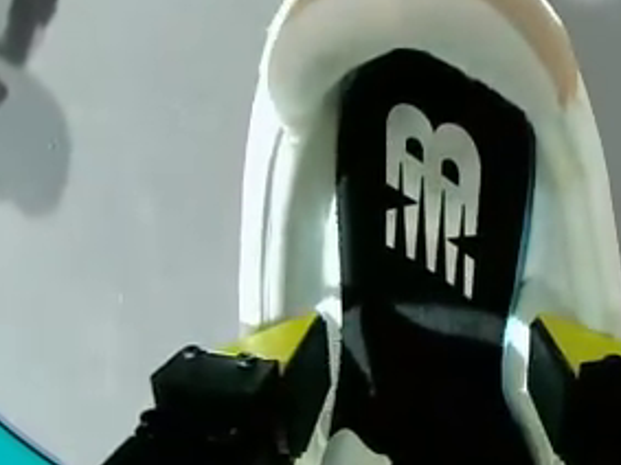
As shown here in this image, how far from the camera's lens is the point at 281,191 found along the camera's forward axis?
0.369ft

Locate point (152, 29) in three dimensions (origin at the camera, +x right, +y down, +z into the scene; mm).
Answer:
(-79, -88, 194)

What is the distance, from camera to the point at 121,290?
23.4 cm

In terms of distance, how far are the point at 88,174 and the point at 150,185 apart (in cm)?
4.2

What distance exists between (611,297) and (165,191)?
0.605 feet

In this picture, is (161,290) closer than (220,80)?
No

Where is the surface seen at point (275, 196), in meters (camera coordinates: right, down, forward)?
(-0.009, -0.008, 0.113)

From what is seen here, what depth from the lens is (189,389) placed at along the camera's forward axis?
0.081 m

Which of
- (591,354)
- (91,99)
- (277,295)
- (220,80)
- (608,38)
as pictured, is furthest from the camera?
(91,99)

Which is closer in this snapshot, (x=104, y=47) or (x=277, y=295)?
(x=277, y=295)

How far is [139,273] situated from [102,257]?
0.026 meters

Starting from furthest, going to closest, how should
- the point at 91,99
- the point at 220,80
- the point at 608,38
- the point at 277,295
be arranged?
the point at 91,99 → the point at 220,80 → the point at 608,38 → the point at 277,295

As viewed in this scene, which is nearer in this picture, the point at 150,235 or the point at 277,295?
the point at 277,295

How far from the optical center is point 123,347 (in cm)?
24.5

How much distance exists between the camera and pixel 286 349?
0.098 m

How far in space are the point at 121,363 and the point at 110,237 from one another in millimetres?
74

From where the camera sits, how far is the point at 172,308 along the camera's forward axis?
226 mm

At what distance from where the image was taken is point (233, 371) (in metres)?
0.086

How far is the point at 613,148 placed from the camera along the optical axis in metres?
0.153

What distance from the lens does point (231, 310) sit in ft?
0.710

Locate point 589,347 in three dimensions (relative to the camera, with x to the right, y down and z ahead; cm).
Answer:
(5.3, 2.5, 7.8)

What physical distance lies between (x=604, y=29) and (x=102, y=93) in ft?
0.757

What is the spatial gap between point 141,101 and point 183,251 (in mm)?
71
